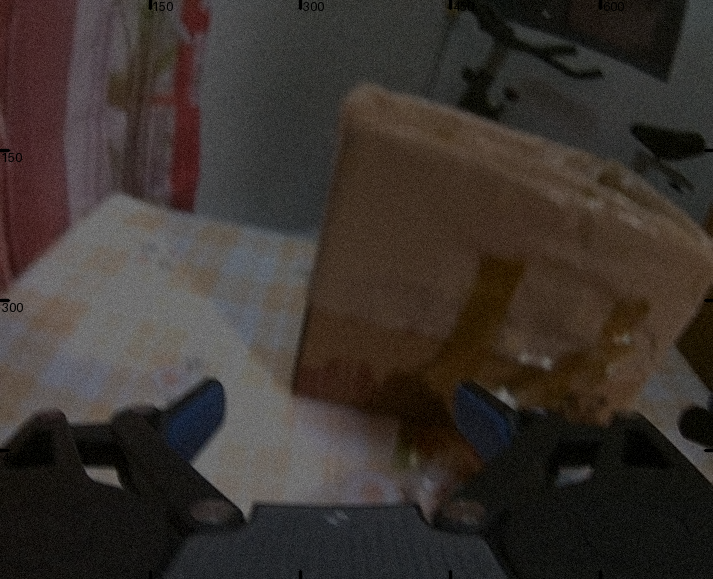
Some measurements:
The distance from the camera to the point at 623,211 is 215 mm.
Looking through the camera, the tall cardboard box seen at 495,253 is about 242 mm away.
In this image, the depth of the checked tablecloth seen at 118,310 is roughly 350 mm.
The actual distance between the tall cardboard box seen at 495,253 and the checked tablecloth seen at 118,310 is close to 323 mm.
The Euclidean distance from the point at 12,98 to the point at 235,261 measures 316 mm.
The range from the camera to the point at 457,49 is 1515 mm.
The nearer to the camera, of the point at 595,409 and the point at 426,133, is the point at 426,133.
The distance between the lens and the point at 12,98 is 291 mm.
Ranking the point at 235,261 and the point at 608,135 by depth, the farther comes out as the point at 608,135.
